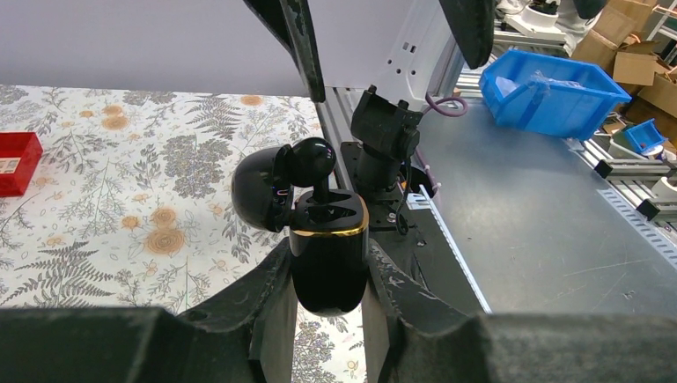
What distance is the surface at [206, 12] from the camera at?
66.8 centimetres.
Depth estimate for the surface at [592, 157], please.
77.0 centimetres.
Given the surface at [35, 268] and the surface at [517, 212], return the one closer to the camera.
The surface at [35, 268].
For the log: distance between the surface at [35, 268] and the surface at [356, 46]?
64.5 centimetres.
